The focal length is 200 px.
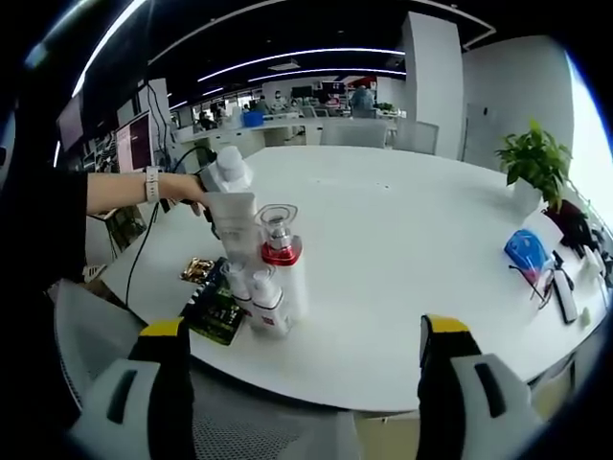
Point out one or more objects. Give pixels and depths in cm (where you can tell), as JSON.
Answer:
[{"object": "potted plant", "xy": [536, 165]}, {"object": "tall white tube", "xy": [233, 212], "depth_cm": 18.9}, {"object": "wristwatch", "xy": [152, 185], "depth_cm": 23.5}, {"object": "red collar", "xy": [280, 255], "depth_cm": 19.4}, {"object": "gold sachet", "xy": [199, 270], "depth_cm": 35.6}, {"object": "green packet", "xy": [215, 311], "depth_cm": 27.5}]

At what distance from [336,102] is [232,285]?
4.779 metres

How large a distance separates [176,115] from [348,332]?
6769 millimetres

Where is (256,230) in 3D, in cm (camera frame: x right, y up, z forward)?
(-4.7, 0.0, 19.4)

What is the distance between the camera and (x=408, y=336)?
219 mm

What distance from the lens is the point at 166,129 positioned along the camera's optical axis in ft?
9.655

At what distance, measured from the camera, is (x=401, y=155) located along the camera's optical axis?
920 mm

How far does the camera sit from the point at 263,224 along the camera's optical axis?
0.183 metres

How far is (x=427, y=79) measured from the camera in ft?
5.145

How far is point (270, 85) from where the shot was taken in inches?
186.82

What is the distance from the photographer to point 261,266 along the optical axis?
194mm

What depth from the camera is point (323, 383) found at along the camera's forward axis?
185 mm

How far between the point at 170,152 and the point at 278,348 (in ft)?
13.364

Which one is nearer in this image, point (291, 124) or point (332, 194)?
point (332, 194)

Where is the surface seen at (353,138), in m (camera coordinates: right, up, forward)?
(0.319, 0.594, 1.187)

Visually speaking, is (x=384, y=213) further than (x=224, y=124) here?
No

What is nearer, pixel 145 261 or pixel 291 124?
pixel 145 261

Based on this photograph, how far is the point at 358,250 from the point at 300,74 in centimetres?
614.4
